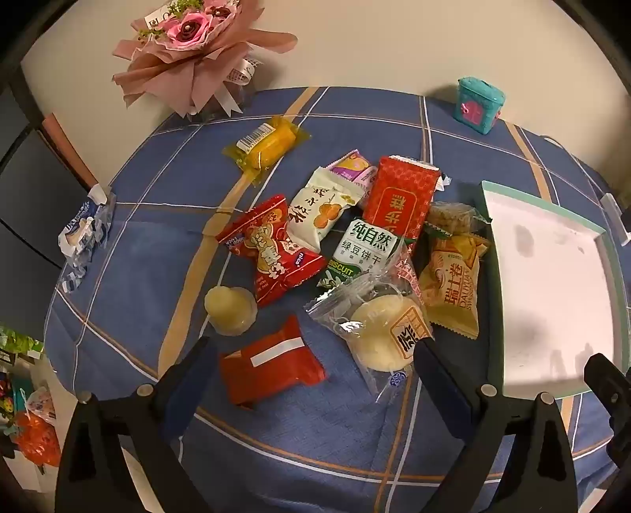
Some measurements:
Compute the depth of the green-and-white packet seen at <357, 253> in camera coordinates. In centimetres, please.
18.5 cm.
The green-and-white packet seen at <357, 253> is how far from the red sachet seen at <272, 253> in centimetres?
6.7 cm.
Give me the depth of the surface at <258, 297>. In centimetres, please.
20.7 cm.
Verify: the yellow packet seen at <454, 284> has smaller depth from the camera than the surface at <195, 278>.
Yes.
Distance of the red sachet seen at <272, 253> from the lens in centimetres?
19.3 cm.
